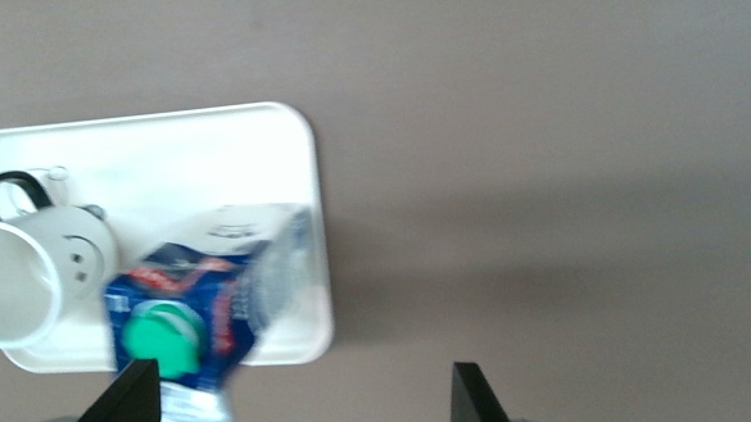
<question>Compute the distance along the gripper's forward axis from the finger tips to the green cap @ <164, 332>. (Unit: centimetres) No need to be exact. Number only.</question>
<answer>6</answer>
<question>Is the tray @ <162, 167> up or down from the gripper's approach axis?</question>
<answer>up</answer>
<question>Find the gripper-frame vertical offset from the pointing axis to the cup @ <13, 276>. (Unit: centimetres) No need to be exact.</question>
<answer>3 down</answer>
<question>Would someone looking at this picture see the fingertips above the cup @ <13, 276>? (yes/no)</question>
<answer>No.</answer>
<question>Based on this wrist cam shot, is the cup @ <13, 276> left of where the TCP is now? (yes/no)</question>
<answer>Yes.</answer>
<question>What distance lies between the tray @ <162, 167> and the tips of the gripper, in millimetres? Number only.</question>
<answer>290</answer>
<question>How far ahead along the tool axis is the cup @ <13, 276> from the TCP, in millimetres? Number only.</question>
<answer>213</answer>
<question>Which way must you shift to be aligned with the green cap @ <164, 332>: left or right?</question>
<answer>left</answer>
